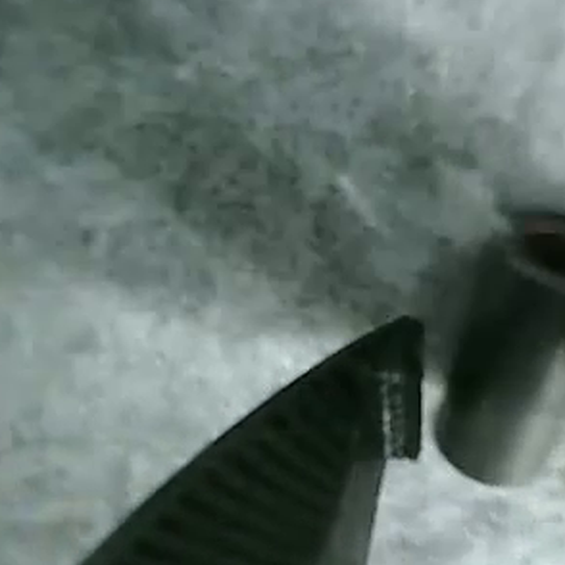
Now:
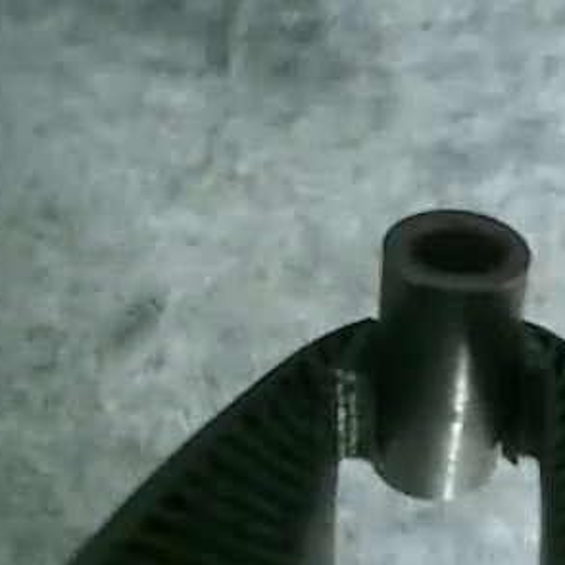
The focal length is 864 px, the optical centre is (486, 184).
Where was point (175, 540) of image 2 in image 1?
on the gripper
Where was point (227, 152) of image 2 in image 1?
hidden
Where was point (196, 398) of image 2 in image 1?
out of view
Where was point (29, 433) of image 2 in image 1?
out of view
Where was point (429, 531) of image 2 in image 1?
out of view
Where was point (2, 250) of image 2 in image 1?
out of view
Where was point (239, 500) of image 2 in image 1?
on the gripper
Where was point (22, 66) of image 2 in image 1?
out of view
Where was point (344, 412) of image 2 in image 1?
on the gripper
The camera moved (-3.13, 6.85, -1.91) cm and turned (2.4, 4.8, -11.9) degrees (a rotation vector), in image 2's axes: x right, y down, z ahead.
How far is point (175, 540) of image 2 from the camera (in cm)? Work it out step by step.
In image 1: it moves with the camera, so can't triangulate
Estimated depth: about 8.1 cm
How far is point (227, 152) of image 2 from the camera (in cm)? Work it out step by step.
In image 1: hidden, so can't triangulate
Estimated depth: about 17.6 cm
